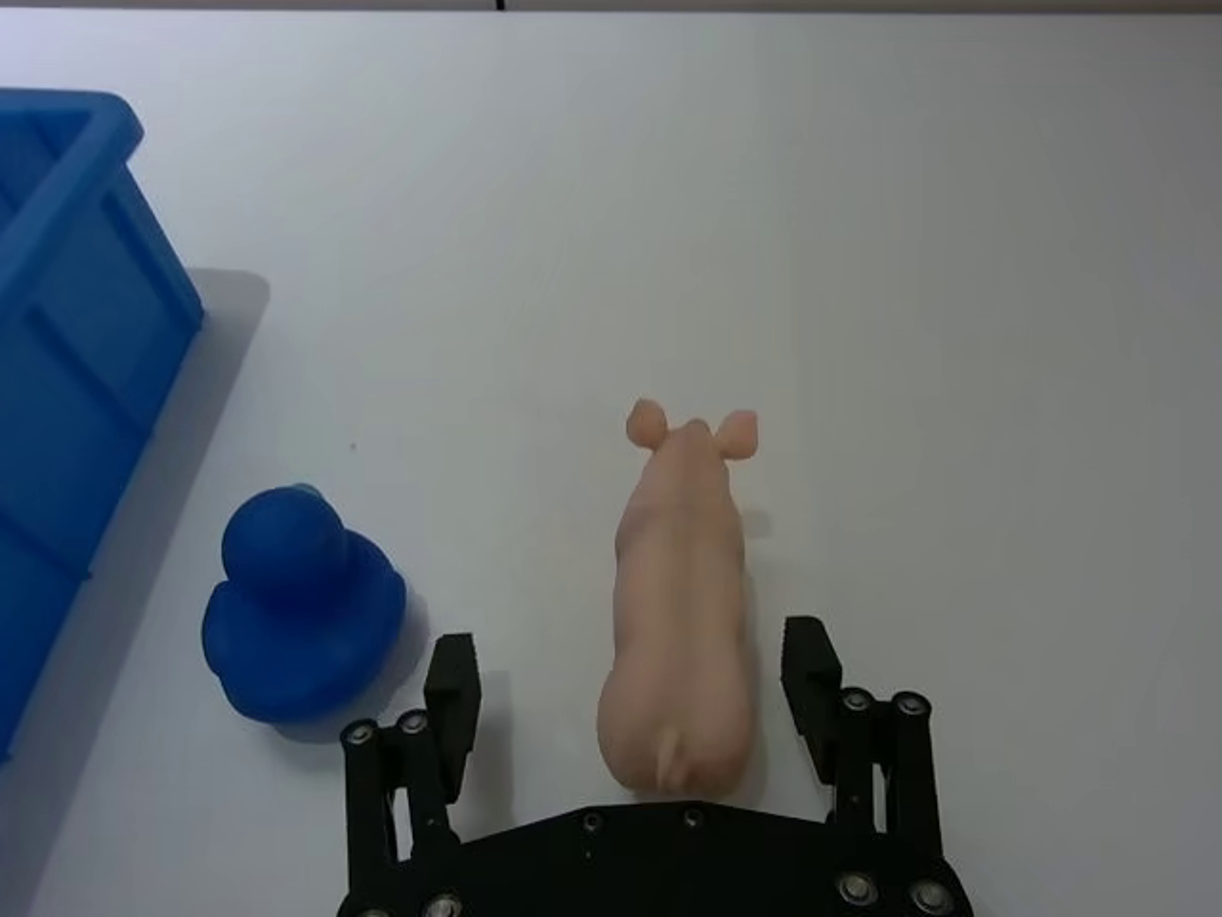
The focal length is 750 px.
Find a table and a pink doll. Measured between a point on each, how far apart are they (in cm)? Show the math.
Table: pixel (955, 287), depth: about 27.5 cm
Pink doll: pixel (678, 554), depth: about 16.3 cm
Difference across the image: about 14.0 cm
Depth difference = 27.5 - 16.3 = 11.2 cm
Total distance = sqrt(difference across the image^2 + depth difference^2) = sqrt(14.0^2 + 11.2^2) = 17.9 cm
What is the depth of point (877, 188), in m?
0.311
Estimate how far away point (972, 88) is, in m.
0.355
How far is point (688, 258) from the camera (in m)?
0.284
